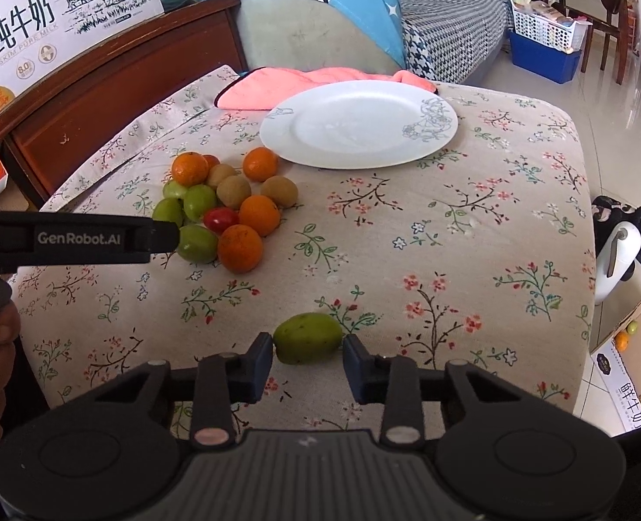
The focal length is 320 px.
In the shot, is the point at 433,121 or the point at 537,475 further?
the point at 433,121

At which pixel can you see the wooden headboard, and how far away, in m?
(128, 84), 0.379 m

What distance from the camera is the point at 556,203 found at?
21.8 cm

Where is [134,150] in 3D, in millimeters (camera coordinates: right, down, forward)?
(-267, -160, 394)

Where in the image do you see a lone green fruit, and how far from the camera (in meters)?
(308,338), 0.140 meters

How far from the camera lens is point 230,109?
0.412 metres

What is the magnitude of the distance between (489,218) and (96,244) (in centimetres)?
24.1

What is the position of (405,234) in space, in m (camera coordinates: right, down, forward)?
(0.058, -0.018, 0.219)

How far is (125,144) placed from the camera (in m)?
0.385

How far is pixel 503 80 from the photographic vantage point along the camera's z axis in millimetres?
1165

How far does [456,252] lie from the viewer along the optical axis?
20.3 centimetres

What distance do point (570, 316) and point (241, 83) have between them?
46.2 centimetres

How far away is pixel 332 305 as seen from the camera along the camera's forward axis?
19.3 centimetres

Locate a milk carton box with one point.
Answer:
[49, 23]

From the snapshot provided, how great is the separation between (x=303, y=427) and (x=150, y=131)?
0.459 meters

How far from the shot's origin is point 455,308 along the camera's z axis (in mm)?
179

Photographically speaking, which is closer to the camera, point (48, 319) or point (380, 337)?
point (380, 337)

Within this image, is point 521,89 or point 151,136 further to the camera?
point 521,89

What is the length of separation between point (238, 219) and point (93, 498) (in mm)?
220

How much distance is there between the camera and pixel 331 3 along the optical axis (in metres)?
0.387
